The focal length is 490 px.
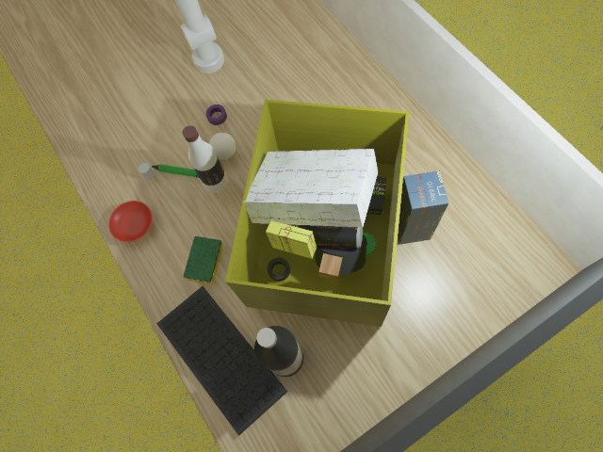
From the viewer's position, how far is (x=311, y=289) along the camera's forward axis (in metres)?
1.095

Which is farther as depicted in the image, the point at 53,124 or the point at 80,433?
the point at 80,433

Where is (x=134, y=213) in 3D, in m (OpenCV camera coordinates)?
(-0.412, -0.031, 1.196)

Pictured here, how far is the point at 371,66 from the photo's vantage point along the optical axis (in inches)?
51.44

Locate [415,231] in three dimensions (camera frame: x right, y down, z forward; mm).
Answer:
(245, 11, 1050)

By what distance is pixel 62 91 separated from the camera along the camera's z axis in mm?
1355

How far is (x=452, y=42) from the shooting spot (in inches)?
39.86

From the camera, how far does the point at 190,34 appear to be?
47.85 inches

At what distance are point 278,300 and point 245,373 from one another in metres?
0.186

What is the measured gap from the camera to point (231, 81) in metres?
1.324

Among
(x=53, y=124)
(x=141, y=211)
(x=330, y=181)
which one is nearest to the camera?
(x=330, y=181)

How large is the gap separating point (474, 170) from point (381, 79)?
345 millimetres

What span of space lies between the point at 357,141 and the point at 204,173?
14.02 inches

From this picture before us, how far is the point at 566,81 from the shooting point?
79.03 inches

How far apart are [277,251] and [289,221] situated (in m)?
0.198

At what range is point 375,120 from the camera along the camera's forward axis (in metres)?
1.028

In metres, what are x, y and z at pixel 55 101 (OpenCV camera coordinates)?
(-0.685, -0.347, 1.346)

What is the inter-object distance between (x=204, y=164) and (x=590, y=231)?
80.2 cm

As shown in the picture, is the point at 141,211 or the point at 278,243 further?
the point at 141,211

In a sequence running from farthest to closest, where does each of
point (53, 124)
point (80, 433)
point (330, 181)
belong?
point (80, 433) > point (53, 124) > point (330, 181)

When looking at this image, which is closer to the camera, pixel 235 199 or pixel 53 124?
pixel 235 199

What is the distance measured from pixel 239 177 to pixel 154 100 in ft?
1.135

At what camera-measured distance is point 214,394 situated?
1.015 m
